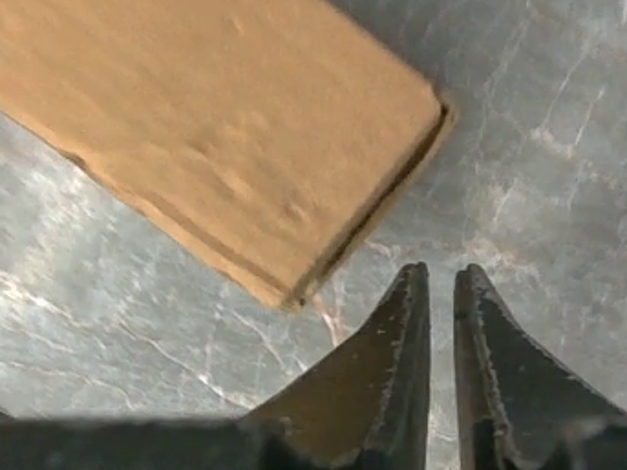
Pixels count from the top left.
- How far from the camera would you say pixel (287,225) is, in cm? Leave out the unit.
= 13.6
- Estimate how far from the lens pixel (77,152) is. Measure in cm. Leave out the unit.
= 13.8
- Looking at this photo, what's the depth of pixel (496,421), in cm? Leave out the unit.
= 7.6
- In this picture, how far from the camera is pixel (563,161), in cm? Leave out the unit.
= 23.5
